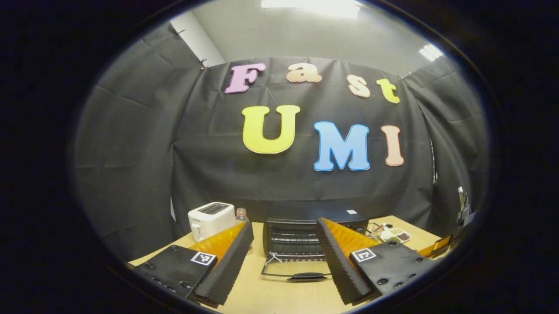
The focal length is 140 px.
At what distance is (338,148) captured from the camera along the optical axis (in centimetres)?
75.9

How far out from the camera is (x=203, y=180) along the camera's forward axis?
0.775m

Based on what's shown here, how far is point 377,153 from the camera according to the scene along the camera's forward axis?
0.738m

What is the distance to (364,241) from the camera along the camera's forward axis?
0.257ft

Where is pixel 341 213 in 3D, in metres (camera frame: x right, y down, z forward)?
(0.222, 0.223, 0.436)

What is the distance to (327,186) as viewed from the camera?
745mm

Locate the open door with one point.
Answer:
[297,272]

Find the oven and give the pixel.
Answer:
[305,229]

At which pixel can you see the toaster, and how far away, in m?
[208,219], 0.407 m

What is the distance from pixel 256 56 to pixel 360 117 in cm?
204.0

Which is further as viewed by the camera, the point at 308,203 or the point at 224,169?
the point at 224,169

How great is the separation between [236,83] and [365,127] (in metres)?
1.041

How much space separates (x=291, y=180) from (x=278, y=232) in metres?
0.334

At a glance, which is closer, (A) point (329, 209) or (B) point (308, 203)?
(A) point (329, 209)

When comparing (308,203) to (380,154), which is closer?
(308,203)

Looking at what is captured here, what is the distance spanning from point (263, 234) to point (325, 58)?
1.542 metres

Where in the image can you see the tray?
(395,235)

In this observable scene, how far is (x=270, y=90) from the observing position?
2.911ft

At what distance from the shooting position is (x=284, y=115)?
0.820 m

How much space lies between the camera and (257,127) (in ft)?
2.661

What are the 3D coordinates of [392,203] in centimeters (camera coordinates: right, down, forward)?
(78.1, 34.7, 69.1)
